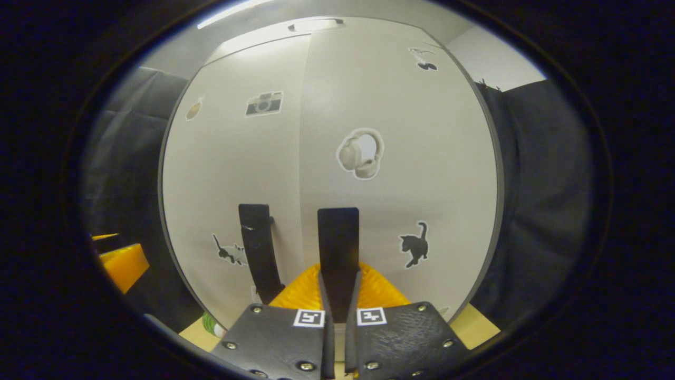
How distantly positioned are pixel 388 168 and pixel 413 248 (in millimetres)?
90

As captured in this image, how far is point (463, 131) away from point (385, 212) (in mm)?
142

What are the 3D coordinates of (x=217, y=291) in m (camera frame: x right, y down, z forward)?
(-0.174, 0.157, 0.153)

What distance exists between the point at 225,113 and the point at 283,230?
166mm

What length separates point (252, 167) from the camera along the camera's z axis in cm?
14.5

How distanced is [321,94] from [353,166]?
0.298ft

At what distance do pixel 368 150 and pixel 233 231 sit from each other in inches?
6.39

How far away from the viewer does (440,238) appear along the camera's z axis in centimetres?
14.5

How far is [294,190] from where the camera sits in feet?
0.47

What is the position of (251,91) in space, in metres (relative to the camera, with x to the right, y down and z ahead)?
(-0.102, -0.136, 0.143)

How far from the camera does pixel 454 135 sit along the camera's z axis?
0.14m

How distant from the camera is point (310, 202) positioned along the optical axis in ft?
0.47

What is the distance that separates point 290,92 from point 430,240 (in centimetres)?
22.4

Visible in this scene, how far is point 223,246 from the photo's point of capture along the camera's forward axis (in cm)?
14.9

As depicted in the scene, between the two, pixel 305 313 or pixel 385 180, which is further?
pixel 385 180

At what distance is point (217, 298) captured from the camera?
15.4 cm

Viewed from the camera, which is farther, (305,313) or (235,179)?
(235,179)

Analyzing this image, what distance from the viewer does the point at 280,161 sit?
0.14m

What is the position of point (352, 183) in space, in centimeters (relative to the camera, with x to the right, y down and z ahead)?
(1.2, -1.0, 14.3)

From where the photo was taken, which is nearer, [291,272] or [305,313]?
[305,313]

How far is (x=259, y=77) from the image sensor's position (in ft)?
0.47
